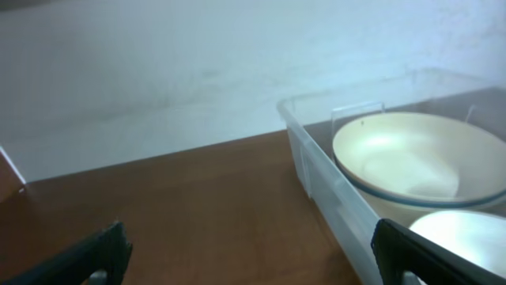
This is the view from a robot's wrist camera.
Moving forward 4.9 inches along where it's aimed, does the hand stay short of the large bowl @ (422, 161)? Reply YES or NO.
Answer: YES
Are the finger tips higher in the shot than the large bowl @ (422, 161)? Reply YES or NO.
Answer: NO.
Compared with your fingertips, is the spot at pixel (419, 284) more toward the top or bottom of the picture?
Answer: The spot at pixel (419, 284) is nearer the bottom of the picture than the fingertips.
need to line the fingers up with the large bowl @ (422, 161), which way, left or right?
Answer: For the large bowl @ (422, 161), it's right.
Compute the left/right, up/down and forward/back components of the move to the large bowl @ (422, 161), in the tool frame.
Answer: Move the gripper 10.0 inches to the right, 4.8 inches down and 10.3 inches forward.
